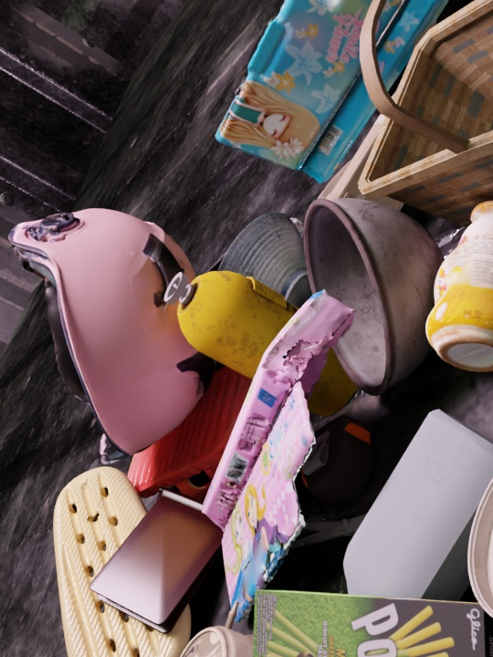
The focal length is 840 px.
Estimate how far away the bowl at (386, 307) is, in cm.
60.2
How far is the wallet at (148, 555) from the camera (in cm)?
72.6
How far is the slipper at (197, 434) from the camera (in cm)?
80.7
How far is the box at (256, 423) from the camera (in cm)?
60.3
